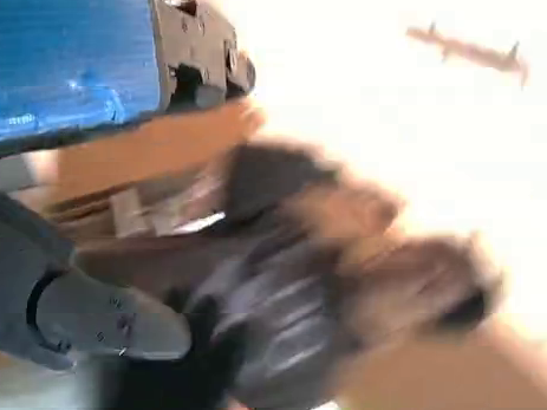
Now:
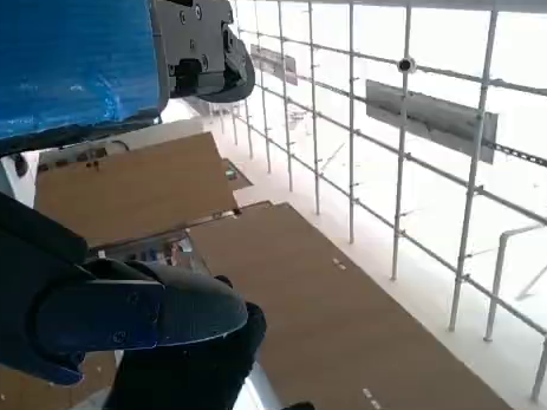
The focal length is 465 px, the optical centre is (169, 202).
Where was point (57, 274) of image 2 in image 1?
on the gripper
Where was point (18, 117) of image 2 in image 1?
on the gripper
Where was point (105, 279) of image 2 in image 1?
on the gripper
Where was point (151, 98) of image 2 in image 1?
on the gripper
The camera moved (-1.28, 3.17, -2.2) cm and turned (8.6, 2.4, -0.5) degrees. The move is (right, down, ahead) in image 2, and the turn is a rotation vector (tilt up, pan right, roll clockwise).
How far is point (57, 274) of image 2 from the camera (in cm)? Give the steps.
In image 1: it moves with the camera, so can't triangulate
Depth by eye ≈ 8.2 cm
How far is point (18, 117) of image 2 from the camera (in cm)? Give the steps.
In image 1: it moves with the camera, so can't triangulate
Depth by eye ≈ 6.2 cm
